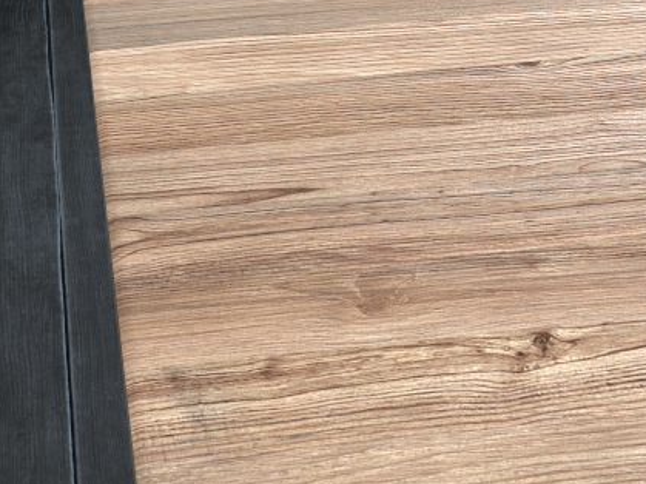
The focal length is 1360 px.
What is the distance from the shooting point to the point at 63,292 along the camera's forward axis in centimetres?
207

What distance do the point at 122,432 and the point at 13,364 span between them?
20 centimetres

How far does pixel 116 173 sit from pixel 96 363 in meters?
0.89

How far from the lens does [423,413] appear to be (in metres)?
0.90

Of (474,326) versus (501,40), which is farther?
(501,40)

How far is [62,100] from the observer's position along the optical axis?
243 centimetres

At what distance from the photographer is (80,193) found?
223 cm

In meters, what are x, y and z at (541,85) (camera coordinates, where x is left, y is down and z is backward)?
(-0.19, -0.14, -1.20)

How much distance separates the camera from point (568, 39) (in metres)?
1.26

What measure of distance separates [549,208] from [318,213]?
0.17 m

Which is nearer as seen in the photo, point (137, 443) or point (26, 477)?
point (137, 443)

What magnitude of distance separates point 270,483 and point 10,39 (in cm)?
191

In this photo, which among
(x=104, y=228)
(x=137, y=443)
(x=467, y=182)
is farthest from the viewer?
(x=104, y=228)

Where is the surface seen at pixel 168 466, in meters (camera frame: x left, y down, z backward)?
(0.09, 0.13, -0.86)

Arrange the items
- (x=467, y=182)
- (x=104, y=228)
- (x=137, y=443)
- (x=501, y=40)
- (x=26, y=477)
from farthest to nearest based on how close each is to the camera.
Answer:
(x=104, y=228) → (x=26, y=477) → (x=501, y=40) → (x=467, y=182) → (x=137, y=443)

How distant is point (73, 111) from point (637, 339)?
1.61 meters

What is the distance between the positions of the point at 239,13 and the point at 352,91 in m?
0.17

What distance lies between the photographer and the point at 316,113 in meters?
1.16

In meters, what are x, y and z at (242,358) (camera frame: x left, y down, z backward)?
(0.05, 0.08, -0.93)

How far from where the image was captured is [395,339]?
0.95 m

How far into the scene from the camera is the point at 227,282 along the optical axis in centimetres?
99

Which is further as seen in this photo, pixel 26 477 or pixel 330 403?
pixel 26 477

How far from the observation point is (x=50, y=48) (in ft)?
8.57
